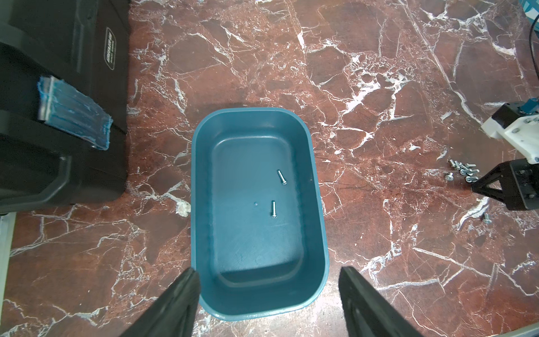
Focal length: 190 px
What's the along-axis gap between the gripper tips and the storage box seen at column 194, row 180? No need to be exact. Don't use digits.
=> one hundred forty-two millimetres
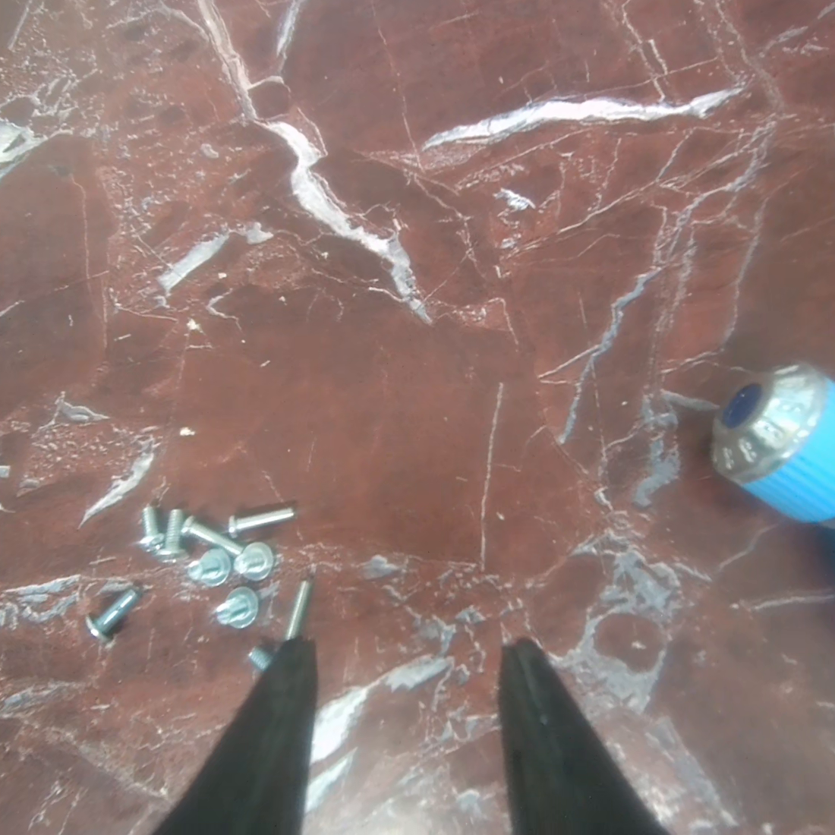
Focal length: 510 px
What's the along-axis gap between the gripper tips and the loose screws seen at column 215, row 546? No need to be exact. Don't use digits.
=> seventy-three millimetres
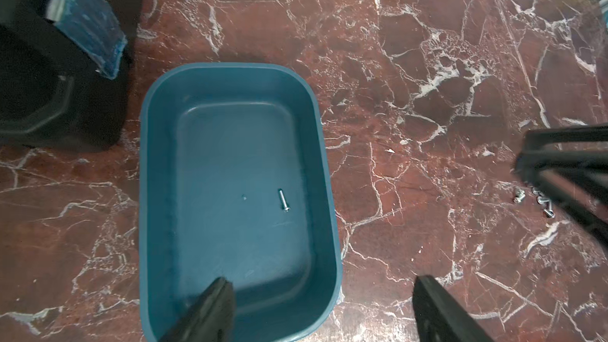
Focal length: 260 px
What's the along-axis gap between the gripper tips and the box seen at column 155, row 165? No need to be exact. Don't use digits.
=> one hundred forty-two millimetres
